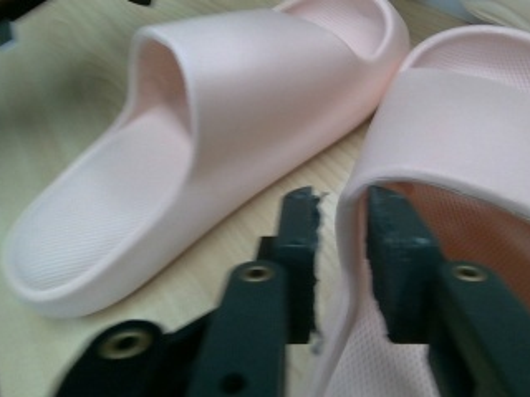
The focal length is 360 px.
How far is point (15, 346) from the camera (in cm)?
19.5
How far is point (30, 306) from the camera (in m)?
0.186
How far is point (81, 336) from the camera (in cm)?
18.9
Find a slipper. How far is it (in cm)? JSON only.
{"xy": [257, 81], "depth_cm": 16.1}
